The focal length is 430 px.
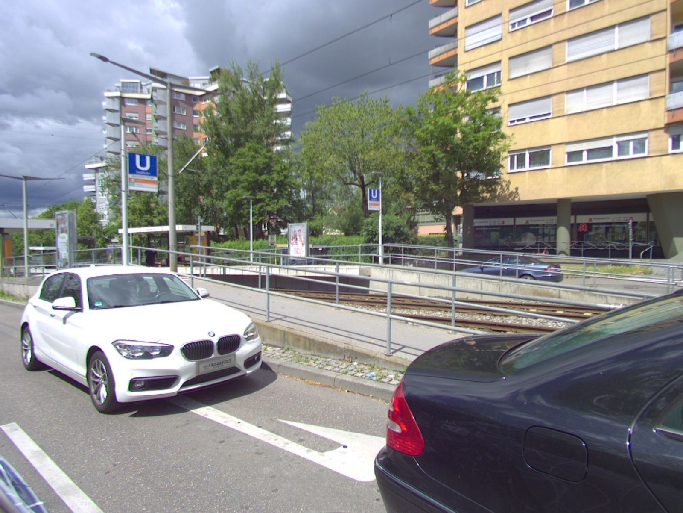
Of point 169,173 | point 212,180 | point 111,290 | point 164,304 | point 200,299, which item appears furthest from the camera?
point 212,180

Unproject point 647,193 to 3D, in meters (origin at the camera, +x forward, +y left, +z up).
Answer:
(22.26, -15.88, 3.20)

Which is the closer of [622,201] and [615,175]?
[615,175]

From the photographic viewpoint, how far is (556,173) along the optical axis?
24.2 m

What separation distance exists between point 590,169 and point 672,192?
3.84 meters

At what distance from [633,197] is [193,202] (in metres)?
47.6

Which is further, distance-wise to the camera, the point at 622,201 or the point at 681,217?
the point at 622,201

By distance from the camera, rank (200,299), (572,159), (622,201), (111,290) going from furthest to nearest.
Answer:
(622,201) → (572,159) → (111,290) → (200,299)

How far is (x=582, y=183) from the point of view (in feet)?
76.4

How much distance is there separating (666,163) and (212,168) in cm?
4503

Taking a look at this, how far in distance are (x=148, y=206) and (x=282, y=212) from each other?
1894 centimetres

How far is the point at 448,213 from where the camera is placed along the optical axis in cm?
2621

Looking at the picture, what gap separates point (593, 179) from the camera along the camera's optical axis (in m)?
22.9

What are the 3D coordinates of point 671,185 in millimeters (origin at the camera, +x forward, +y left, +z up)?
(20647, -15880, 3311)

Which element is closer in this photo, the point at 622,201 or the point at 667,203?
the point at 667,203

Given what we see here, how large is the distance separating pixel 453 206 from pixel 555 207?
290 inches

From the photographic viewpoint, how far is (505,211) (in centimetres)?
2994

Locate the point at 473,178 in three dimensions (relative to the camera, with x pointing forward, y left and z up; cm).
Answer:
(2534, -783, 451)

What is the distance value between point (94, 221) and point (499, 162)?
67157mm

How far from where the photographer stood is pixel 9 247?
20.8 meters

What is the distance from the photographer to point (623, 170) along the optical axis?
2197 cm

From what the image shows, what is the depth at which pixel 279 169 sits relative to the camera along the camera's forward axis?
50.1m

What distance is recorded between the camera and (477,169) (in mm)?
23521
